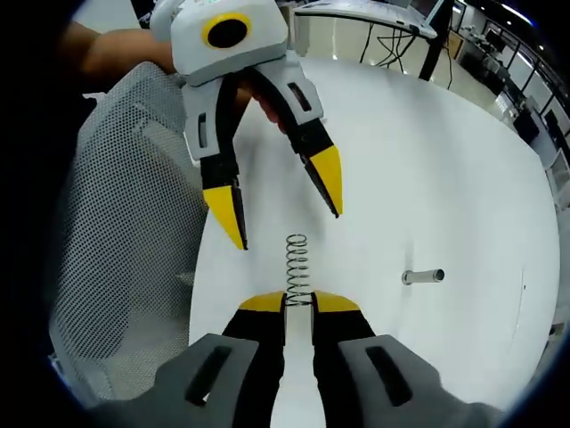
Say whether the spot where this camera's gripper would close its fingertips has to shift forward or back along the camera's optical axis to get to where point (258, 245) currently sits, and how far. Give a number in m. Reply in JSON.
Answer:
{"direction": "forward", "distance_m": 0.067}

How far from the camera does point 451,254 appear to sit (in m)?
0.169

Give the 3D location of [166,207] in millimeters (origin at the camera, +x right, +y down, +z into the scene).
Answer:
(-156, -5, 199)

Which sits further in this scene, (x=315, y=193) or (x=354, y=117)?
(x=354, y=117)

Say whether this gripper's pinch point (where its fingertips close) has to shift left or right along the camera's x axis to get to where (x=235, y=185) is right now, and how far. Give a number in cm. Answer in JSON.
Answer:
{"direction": "left", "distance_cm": 4.2}

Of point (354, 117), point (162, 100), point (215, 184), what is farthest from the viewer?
point (354, 117)

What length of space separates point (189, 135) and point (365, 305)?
21.2cm

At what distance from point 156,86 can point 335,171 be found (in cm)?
21.7

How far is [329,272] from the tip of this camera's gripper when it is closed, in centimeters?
6.2

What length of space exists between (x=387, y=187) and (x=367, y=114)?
13.0 centimetres

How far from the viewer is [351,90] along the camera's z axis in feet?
0.903

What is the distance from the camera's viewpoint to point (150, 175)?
17.3 centimetres

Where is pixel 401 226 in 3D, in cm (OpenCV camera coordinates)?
(12.2, 1.7, 18.8)

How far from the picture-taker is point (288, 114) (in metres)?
0.117

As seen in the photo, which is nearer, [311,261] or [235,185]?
[235,185]

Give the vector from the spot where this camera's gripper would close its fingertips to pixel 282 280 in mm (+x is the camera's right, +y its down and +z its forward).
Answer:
(-13, 6, 53)

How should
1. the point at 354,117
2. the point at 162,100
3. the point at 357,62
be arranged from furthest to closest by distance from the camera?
the point at 357,62 > the point at 354,117 > the point at 162,100

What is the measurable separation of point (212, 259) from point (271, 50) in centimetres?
20.1

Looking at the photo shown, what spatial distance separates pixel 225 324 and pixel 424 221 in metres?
0.252

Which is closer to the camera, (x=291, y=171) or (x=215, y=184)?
(x=215, y=184)

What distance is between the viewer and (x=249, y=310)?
8.3 centimetres

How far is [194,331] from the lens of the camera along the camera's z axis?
16.2 centimetres

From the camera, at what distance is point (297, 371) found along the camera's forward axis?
0.141m

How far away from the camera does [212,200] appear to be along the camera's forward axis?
0.118 meters

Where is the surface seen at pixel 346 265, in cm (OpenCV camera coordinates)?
(5.5, 5.4, 17.9)

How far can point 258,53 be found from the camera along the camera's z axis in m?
0.090
